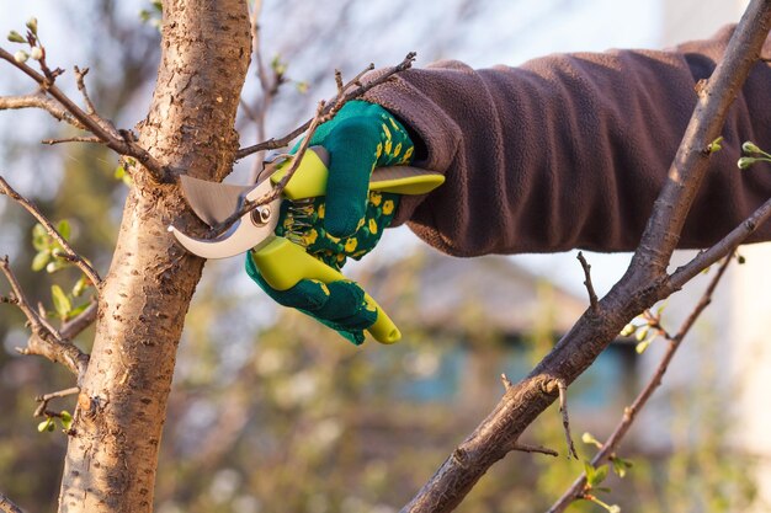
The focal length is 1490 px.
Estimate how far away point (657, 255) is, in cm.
111.7
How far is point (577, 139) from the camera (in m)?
1.263
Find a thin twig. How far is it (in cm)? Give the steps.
Pixel: (330, 107)
Opposite edges: (237, 159), (414, 57)
Apparent size = √((414 − 237)² + (159 − 57)²) = 204 px
Actual size ≈ 15.0 cm
Distance = focal length × actual size ÷ apparent size = 1490 × 15.0 ÷ 204 = 109.6 cm
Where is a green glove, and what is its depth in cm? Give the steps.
Pixel: (343, 214)
Opposite edges: (315, 318), (372, 103)
Apparent size = √((372 − 315)² + (318 − 103)²) = 222 px
Actual size ≈ 16.2 cm
Distance = focal length × actual size ÷ apparent size = 1490 × 16.2 ÷ 222 = 108.7 cm
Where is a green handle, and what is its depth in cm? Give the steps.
Pixel: (304, 266)
Opposite edges: (258, 246), (400, 334)
Apparent size = √((400 − 258)² + (334 − 246)²) = 167 px
Actual size ≈ 11.9 cm
Distance = focal length × actual size ÷ apparent size = 1490 × 11.9 ÷ 167 = 106.2 cm
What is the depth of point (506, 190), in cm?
122.9
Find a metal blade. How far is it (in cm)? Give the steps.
Pixel: (237, 231)
Opposite edges: (191, 252), (280, 207)
Apparent size = √((280 − 191)² + (252 − 207)²) = 100 px
Actual size ≈ 6.9 cm
Distance = focal length × actual size ÷ apparent size = 1490 × 6.9 ÷ 100 = 102.8 cm
